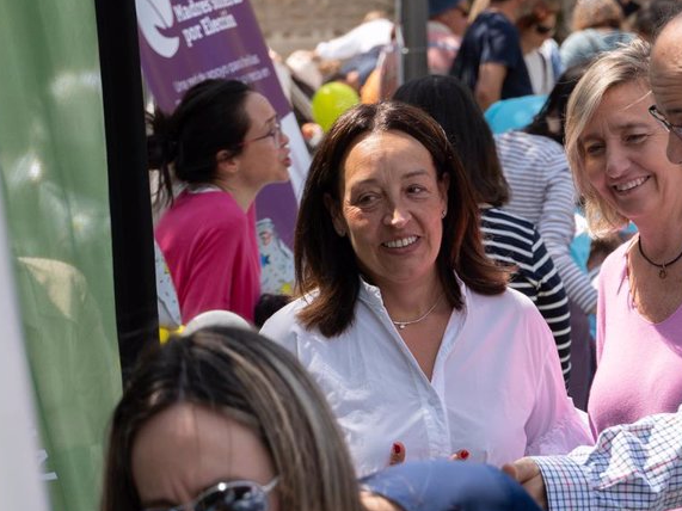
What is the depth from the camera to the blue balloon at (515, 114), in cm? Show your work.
Edges: (484, 114), (545, 102)
Physical span parallel to the image plane ≈ 26.2 cm
Apparent span = √((545 − 484)² + (114 − 102)²) = 62 px
Focal length ≈ 1780 px
Depth = focal length × physical span ÷ apparent span = 1780 × 26.2 ÷ 62 = 752.2 cm
